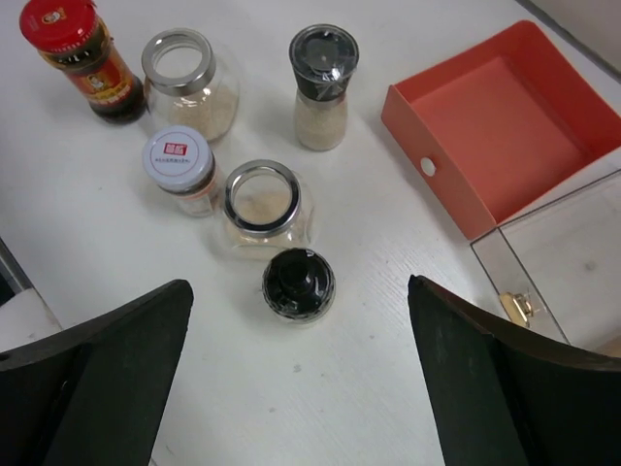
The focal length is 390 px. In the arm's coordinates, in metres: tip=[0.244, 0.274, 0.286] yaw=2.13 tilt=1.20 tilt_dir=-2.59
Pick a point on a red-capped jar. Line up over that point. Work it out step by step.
Red-capped jar: pixel (65, 29)
Spot straight below the gripper: (303, 335)
Gap right in the image ≈ -0.211 m
Gap up in the image ≈ 0.253 m
Image right, in the arm's axes = (cos(yaw), sin(yaw)) = (cos(2.13), sin(2.13)) = (-0.531, 0.848)
Image up, in the arm's axes = (-sin(yaw), cos(yaw)) = (-0.848, -0.531)
Move = gap right × image right + gap up × image up = -0.211 × (-0.531, 0.848) + 0.253 × (-0.848, -0.531) = (-0.103, -0.313) m
Target = tip + move = (0.244, 0.274) + (-0.103, -0.313) = (0.141, -0.039) m
Length of the move = √((-0.103)² + (-0.313)²) = 0.330 m
Lined up to begin with (within 0.02 m)? 0.330 ≥ 0.02, so no
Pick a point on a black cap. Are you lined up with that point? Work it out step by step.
Black cap: pixel (298, 277)
Spot straight below the gripper: (303, 335)
Gap right in the image ≈ -0.003 m
Gap up in the image ≈ 0.034 m
Image right, in the arm's axes = (cos(yaw), sin(yaw)) = (cos(2.13), sin(2.13)) = (-0.531, 0.848)
Image up, in the arm's axes = (-sin(yaw), cos(yaw)) = (-0.848, -0.531)
Move = gap right × image right + gap up × image up = -0.003 × (-0.531, 0.848) + 0.034 × (-0.848, -0.531) = (-0.027, -0.021) m
Target = tip + move = (0.244, 0.274) + (-0.027, -0.021) = (0.217, 0.253) m
Length of the move = √((-0.027)² + (-0.021)²) = 0.034 m
Lined up (within 0.02 m)? 0.034 ≥ 0.02, so no
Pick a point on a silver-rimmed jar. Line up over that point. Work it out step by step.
Silver-rimmed jar: pixel (190, 83)
Spot straight below the gripper: (303, 335)
Gap right in the image ≈ -0.107 m
Gap up in the image ≈ 0.224 m
Image right, in the arm's axes = (cos(yaw), sin(yaw)) = (cos(2.13), sin(2.13)) = (-0.531, 0.848)
Image up, in the arm's axes = (-sin(yaw), cos(yaw)) = (-0.848, -0.531)
Move = gap right × image right + gap up × image up = -0.107 × (-0.531, 0.848) + 0.224 × (-0.848, -0.531) = (-0.133, -0.210) m
Target = tip + move = (0.244, 0.274) + (-0.133, -0.210) = (0.111, 0.064) m
Length of the move = √((-0.133)² + (-0.210)²) = 0.249 m
Lined up to begin with (within 0.02 m)? 0.249 ≥ 0.02, so no
